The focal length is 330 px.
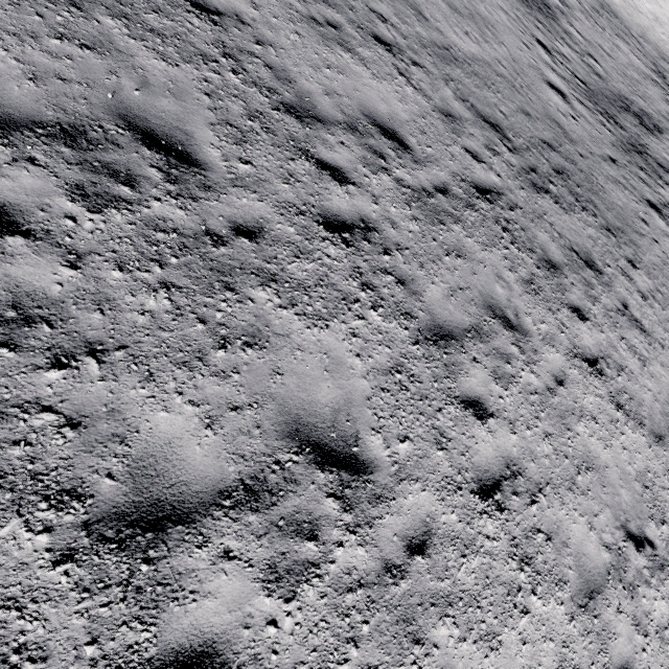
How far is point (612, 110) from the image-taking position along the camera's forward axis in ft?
48.2

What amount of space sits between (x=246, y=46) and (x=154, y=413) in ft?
19.1

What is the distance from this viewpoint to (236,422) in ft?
10.7

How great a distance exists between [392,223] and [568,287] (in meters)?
4.58

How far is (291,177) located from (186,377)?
3171 mm

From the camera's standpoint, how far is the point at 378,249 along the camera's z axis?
5.02 metres

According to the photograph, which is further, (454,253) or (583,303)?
(583,303)

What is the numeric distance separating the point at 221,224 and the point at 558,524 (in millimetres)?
6144

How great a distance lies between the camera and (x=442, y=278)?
17.9 ft

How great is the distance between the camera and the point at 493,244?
257 inches

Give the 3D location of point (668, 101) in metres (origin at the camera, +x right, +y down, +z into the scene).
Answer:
(21.61, -15.05, 21.64)

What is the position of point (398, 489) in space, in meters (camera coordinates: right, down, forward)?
(0.73, 1.77, 3.82)

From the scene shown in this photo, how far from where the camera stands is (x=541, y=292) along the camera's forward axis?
6691 millimetres

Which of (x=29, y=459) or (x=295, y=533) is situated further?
(x=295, y=533)

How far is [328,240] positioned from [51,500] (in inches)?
153

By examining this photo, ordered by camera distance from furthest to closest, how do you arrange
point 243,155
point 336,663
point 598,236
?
1. point 598,236
2. point 243,155
3. point 336,663

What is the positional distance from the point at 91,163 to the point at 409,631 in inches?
229

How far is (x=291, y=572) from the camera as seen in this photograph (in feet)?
10.0

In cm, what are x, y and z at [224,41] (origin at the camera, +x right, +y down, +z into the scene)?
(-170, -451, 515)

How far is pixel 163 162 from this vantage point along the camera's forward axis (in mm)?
3904

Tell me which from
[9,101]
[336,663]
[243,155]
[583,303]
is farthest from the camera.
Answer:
[583,303]

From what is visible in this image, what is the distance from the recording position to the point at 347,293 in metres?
4.44

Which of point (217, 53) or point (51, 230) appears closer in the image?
point (51, 230)
